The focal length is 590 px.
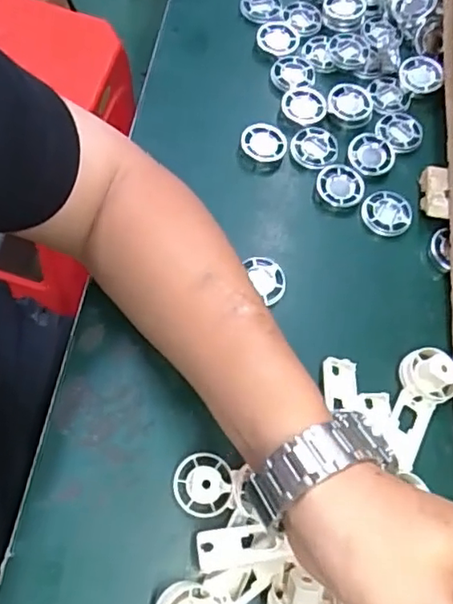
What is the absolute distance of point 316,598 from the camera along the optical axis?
354 millimetres

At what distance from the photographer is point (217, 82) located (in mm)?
534

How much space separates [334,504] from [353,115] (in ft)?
1.251

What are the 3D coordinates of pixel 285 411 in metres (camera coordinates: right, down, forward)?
(0.026, 0.050, 0.275)

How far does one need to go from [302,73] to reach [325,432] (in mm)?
389

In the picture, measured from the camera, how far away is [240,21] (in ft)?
1.871

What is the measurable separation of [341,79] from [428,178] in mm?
123

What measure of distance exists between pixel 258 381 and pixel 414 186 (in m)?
0.307

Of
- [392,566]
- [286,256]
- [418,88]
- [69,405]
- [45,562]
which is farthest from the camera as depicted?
[418,88]

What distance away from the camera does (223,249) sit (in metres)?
0.344

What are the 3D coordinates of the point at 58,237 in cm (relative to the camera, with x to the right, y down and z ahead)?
(-11.5, -4.4, 39.5)

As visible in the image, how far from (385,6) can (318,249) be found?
0.898 feet

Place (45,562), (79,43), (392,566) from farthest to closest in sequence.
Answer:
(79,43) > (45,562) > (392,566)

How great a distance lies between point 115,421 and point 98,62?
0.646 metres

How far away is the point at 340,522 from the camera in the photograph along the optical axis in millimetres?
239

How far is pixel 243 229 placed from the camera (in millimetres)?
481

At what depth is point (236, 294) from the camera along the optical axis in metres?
0.325

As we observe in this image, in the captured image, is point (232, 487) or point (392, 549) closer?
point (392, 549)

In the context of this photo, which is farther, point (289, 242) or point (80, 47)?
point (80, 47)

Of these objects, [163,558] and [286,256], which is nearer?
[163,558]

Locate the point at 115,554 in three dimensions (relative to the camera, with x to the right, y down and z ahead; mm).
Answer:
(-72, 161, 376)

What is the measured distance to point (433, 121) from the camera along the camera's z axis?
53.8cm

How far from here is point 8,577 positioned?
364mm
